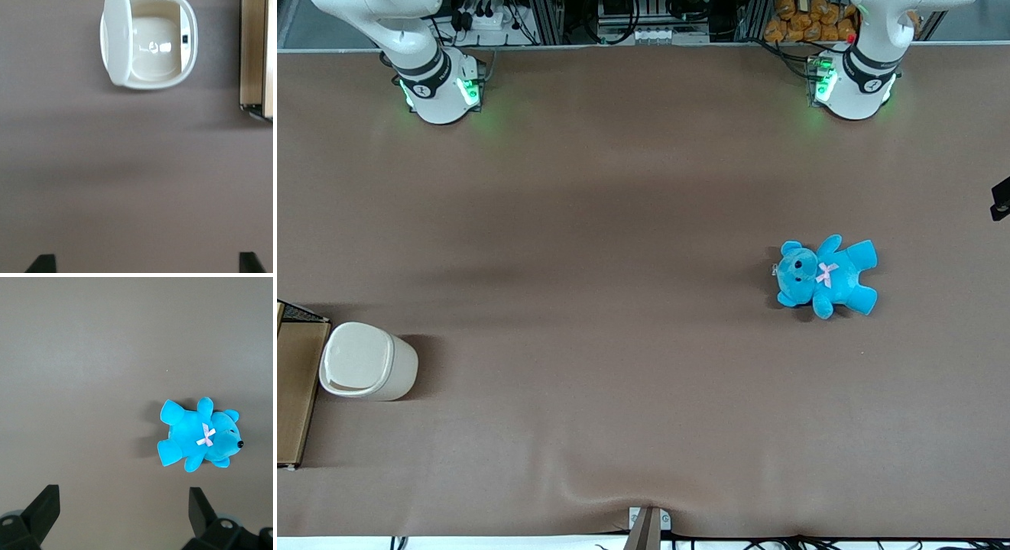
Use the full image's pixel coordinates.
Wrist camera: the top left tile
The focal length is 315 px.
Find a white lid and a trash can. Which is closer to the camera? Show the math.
White lid: pixel (115, 33), depth ≈ 41.8 cm
Trash can: pixel (148, 38), depth ≈ 54.9 cm
Depths: 41.8 < 54.9
Closer: white lid
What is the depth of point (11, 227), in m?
0.633
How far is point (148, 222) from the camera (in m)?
0.630
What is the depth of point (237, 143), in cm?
59.7
